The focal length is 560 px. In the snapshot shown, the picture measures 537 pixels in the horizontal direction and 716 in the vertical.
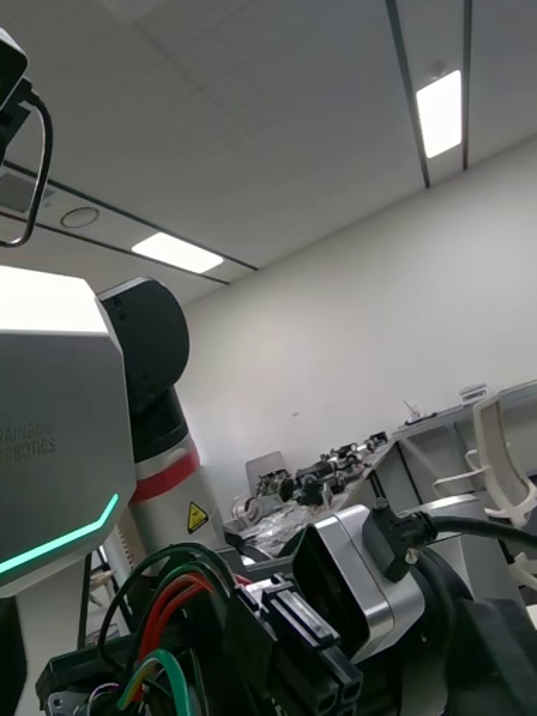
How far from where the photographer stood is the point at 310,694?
92 millimetres

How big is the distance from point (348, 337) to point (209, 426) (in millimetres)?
1616

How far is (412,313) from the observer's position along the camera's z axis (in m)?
4.802

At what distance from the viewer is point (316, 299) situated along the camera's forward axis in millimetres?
5135

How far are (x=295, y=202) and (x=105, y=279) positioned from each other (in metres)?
1.571

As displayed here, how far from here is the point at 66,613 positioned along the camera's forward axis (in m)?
0.296

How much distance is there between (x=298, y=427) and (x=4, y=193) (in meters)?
3.193

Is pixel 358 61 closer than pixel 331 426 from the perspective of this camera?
Yes

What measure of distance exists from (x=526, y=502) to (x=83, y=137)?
264.8 cm

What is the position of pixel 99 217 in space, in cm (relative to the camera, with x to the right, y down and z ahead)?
(-103.0, -85.7, 331.0)

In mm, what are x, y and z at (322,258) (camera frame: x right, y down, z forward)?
(492, -924, 5145)

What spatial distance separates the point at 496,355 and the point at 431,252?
3.329ft

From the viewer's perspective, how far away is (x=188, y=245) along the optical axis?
4.199 m

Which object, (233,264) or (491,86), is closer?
(491,86)

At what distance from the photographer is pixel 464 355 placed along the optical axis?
462.2cm

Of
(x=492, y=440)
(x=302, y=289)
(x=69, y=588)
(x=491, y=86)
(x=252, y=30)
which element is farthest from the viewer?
(x=302, y=289)

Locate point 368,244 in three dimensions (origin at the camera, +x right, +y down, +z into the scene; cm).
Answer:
(89.4, -102.2, 499.6)

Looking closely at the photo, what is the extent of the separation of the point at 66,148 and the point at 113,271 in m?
1.614

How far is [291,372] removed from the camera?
516.6 centimetres

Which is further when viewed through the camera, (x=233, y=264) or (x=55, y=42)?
(x=233, y=264)

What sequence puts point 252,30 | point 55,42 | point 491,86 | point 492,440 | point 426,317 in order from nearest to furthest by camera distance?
point 55,42, point 252,30, point 492,440, point 491,86, point 426,317

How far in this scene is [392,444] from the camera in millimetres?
4457

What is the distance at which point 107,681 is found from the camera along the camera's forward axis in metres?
0.199
